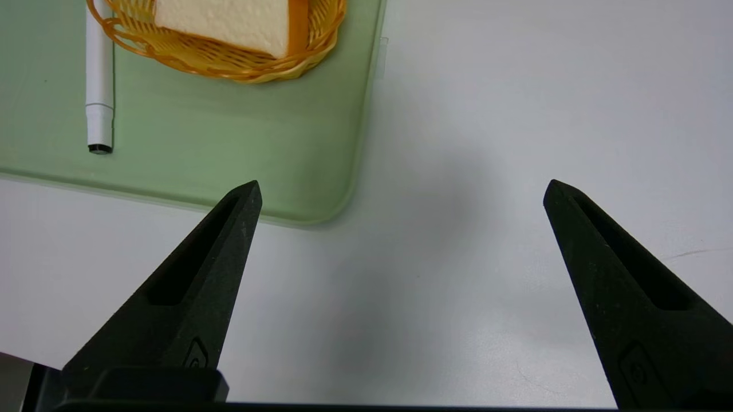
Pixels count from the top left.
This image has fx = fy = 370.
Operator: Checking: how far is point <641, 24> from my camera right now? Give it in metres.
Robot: 0.228 m
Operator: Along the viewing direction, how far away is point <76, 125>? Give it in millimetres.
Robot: 305 mm
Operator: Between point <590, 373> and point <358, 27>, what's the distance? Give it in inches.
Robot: 10.5 in
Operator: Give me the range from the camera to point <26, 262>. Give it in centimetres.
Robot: 30.5 cm
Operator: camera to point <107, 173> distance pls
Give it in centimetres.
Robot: 29.4 cm
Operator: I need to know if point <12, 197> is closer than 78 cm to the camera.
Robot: yep
